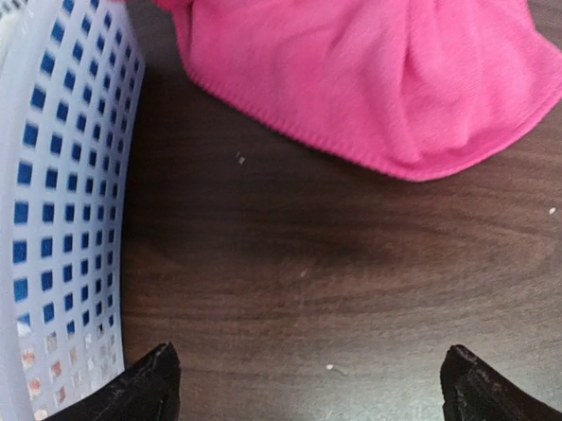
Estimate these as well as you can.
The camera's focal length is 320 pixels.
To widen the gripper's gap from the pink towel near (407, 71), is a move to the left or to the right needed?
left

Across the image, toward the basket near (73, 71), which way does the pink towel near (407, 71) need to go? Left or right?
left

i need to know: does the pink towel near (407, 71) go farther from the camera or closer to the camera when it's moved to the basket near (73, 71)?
closer

